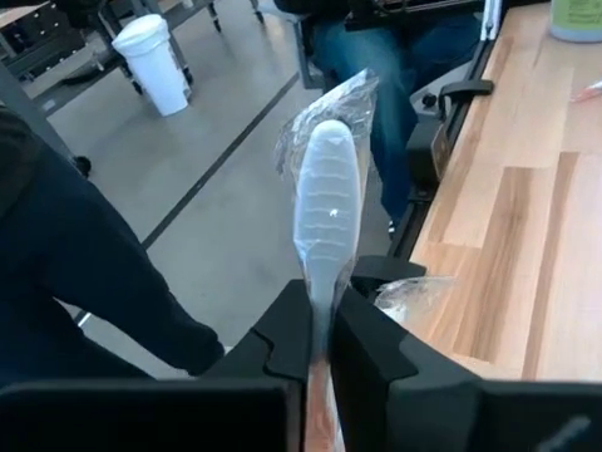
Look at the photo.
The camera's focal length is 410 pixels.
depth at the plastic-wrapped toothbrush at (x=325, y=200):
9.2 cm
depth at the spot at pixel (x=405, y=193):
138.0 cm
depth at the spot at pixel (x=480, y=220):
37.9 cm
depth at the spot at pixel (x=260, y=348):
6.7 cm
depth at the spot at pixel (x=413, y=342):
7.1 cm
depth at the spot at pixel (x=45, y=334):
67.2 cm
